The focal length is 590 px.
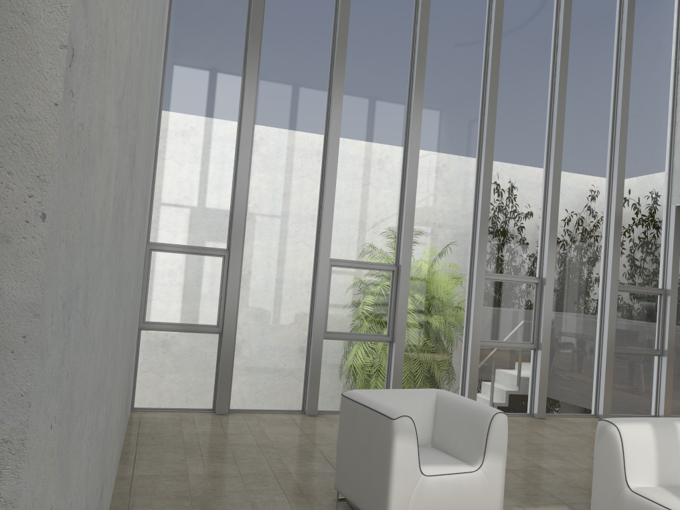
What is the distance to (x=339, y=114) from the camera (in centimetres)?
623

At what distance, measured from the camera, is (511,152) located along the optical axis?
695cm

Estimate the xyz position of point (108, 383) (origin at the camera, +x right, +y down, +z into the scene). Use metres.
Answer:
(-0.93, 0.51, 2.38)

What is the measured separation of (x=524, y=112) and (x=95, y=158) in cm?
647

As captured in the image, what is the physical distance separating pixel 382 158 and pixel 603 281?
10.5 ft

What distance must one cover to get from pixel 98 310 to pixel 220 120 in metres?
4.56

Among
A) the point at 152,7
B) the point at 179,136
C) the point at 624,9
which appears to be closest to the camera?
the point at 152,7

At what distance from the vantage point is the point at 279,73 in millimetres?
6171

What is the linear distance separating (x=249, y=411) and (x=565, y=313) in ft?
12.7

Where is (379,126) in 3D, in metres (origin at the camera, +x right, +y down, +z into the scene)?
(0.43, -1.40, 6.48)

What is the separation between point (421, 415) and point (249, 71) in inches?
152

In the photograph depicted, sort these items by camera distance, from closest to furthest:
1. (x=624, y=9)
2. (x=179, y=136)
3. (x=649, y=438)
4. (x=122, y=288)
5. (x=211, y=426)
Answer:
1. (x=122, y=288)
2. (x=649, y=438)
3. (x=211, y=426)
4. (x=179, y=136)
5. (x=624, y=9)

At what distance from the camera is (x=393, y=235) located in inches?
256

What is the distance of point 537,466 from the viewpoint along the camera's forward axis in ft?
16.2

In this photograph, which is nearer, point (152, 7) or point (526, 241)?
point (152, 7)

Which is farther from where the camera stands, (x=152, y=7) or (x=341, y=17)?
(x=341, y=17)

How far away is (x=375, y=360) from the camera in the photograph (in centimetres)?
642

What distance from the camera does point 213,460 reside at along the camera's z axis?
14.4 feet

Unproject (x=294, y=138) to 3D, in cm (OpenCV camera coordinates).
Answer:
(-47, -122, 621)

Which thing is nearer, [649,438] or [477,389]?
[649,438]

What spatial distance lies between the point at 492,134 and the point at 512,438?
3.30 meters

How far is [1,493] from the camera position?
0.85m

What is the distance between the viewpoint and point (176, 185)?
5.85 metres
